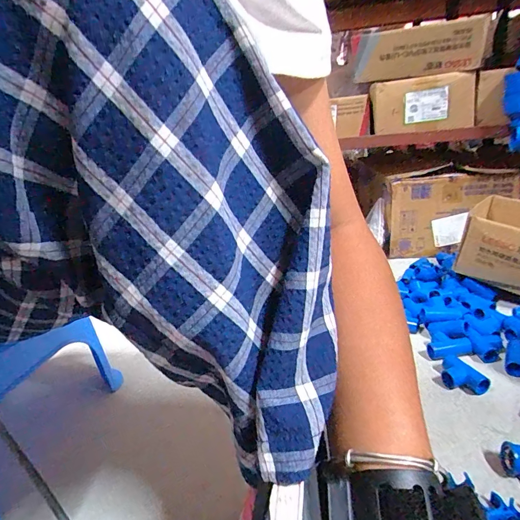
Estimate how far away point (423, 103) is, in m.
0.830
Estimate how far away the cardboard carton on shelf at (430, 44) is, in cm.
84.7
